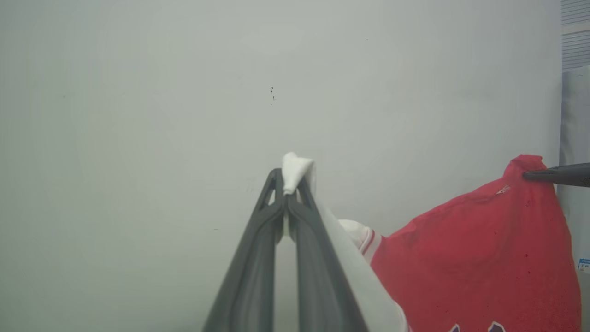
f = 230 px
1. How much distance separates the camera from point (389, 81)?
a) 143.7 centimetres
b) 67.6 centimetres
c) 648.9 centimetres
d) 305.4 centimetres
b
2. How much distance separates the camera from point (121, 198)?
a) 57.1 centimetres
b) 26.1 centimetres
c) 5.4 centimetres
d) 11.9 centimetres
a
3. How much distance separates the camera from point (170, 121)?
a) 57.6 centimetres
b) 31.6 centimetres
a
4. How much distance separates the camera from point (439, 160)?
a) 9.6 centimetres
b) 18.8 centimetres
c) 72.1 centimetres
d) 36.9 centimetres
c
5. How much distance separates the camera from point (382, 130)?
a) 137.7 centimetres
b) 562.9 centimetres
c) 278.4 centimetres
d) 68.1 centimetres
d
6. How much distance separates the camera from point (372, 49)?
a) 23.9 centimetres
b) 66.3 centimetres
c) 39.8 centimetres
b
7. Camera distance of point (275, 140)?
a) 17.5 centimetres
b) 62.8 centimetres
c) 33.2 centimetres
b
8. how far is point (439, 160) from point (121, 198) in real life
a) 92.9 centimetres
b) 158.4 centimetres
a
